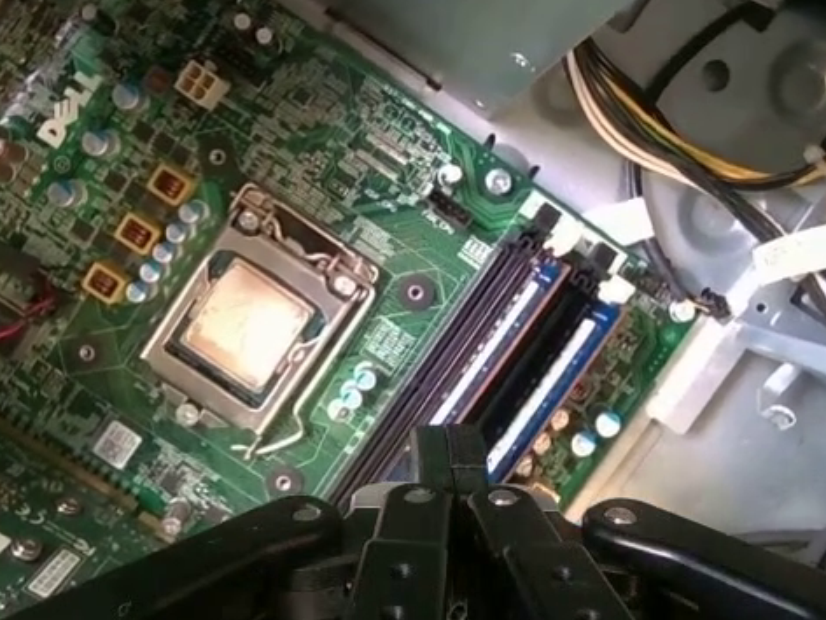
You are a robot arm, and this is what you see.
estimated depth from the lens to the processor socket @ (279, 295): 0.213 m
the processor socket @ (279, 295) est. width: 0.050 m
